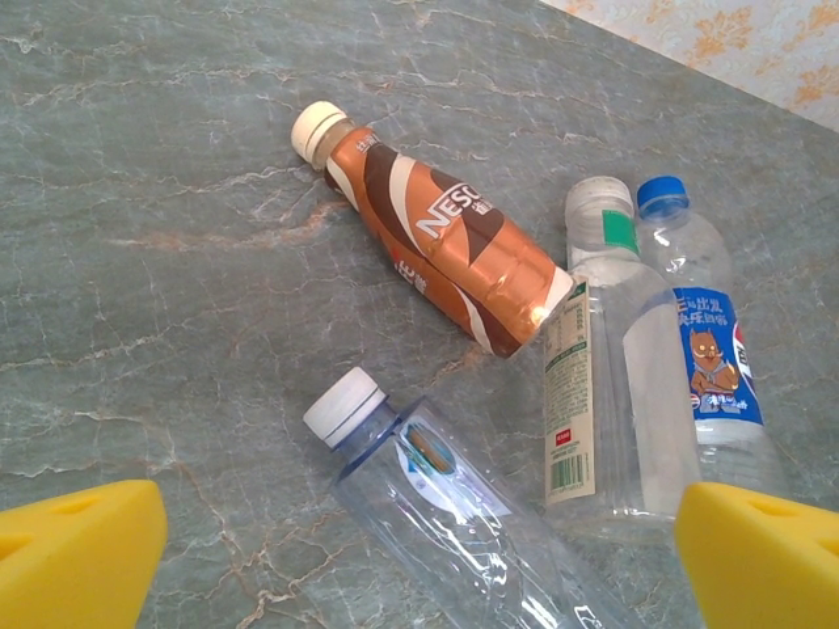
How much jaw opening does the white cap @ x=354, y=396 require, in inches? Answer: That'd be about 0.7 inches.
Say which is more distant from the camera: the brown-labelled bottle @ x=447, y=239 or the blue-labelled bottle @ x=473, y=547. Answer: The brown-labelled bottle is the more distant one.
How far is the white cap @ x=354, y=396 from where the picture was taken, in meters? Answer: About 0.203 meters.
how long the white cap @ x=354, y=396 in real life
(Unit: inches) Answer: 1.2 inches.
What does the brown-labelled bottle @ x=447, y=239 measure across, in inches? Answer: I'd estimate 1.9 inches.
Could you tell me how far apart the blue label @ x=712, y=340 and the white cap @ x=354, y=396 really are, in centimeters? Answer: Around 20.2 centimeters.
